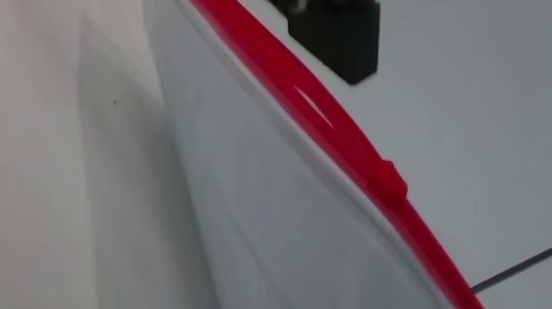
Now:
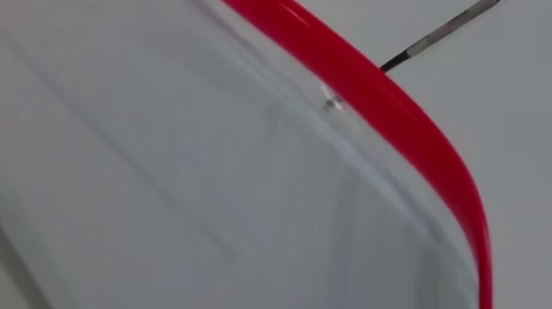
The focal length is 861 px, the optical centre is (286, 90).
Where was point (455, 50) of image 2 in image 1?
out of view
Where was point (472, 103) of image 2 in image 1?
out of view
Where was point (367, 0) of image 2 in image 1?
out of view
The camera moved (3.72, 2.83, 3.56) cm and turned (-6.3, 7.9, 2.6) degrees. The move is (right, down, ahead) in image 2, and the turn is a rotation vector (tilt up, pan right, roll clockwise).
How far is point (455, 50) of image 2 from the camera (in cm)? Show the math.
In image 1: out of view, so can't triangulate
Depth ≈ 37.7 cm
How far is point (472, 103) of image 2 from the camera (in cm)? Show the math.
In image 1: out of view, so can't triangulate
Depth ≈ 38.2 cm
